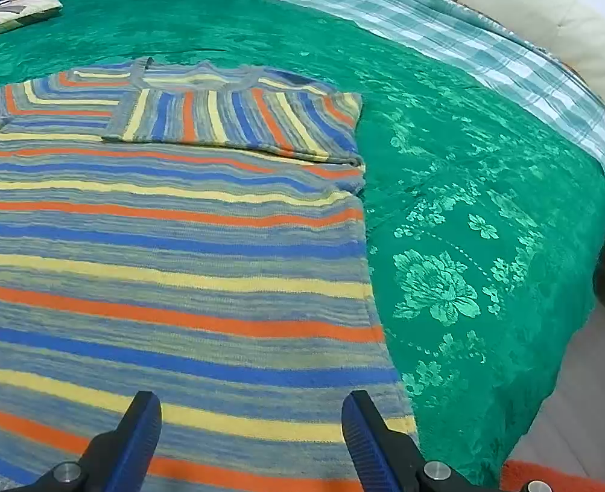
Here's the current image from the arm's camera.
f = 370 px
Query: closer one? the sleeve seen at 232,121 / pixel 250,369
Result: pixel 250,369
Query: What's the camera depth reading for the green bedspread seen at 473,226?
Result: 11.1 in
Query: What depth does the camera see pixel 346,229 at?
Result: 9.2 in
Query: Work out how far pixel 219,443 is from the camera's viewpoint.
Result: 5.5 in
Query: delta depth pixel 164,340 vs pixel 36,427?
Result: 2.0 in
